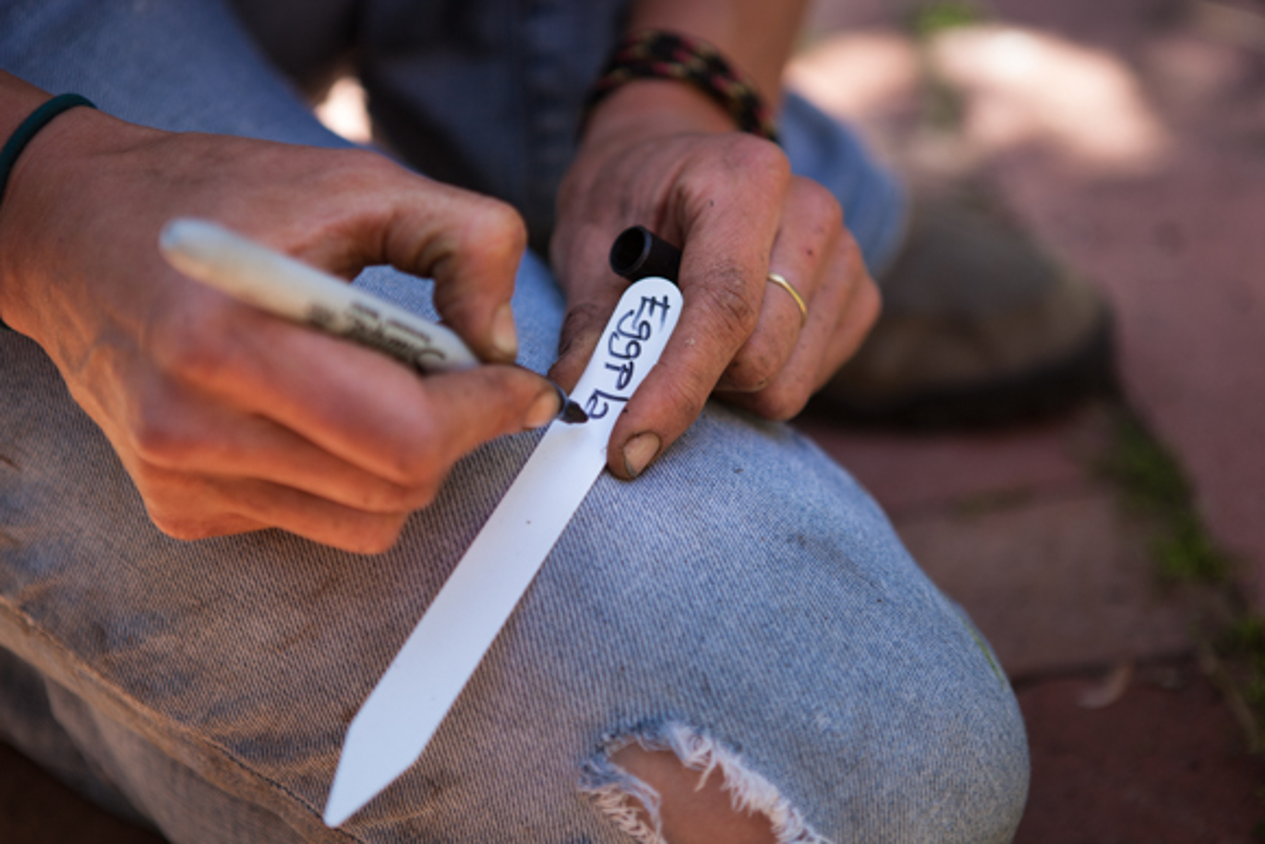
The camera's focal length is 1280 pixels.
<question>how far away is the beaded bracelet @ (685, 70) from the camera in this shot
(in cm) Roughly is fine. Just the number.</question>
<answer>46</answer>
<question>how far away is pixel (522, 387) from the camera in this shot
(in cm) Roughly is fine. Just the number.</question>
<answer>30</answer>
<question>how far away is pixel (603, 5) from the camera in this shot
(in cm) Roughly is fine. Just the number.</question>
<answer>51</answer>
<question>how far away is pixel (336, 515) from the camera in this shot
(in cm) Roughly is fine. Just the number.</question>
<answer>29</answer>
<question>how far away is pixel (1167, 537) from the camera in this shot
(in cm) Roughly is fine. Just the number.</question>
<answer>53</answer>
